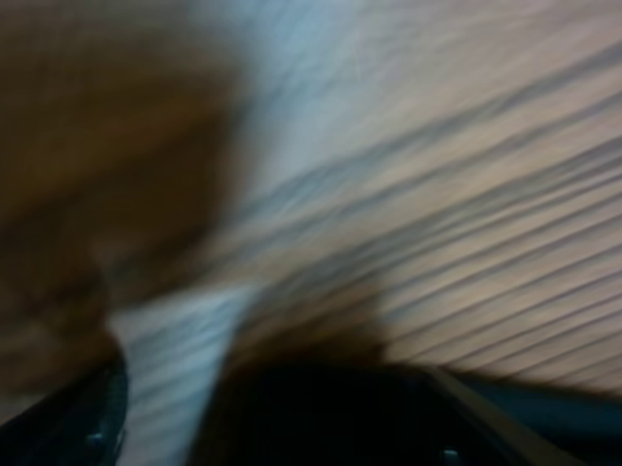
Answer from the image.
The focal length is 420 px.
For this image, determine the depth of the point at [376, 346].
Answer:
The camera sees the point at [376, 346] at a depth of 12 centimetres.
For this image, determine the depth of the point at [414, 127].
Answer:
The camera sees the point at [414, 127] at a depth of 10 centimetres.
For this image, determine the depth of the point at [596, 148].
Answer:
The camera sees the point at [596, 148] at a depth of 12 centimetres.
For this image, determine the depth of the point at [600, 379].
Answer:
The camera sees the point at [600, 379] at a depth of 15 centimetres.
For this image, determine the depth of the point at [220, 185].
Answer:
The camera sees the point at [220, 185] at a depth of 9 centimetres.
For this image, determine the depth of the point at [166, 359].
Answer:
The camera sees the point at [166, 359] at a depth of 10 centimetres.
Determine the distance from the point at [600, 379] to the point at [596, 148].
Answer:
The distance from the point at [600, 379] to the point at [596, 148] is 8 centimetres.
If I'm looking through this camera, how far away is the point at [197, 23]?
Answer:
The point at [197, 23] lies at roughly 8 centimetres from the camera.
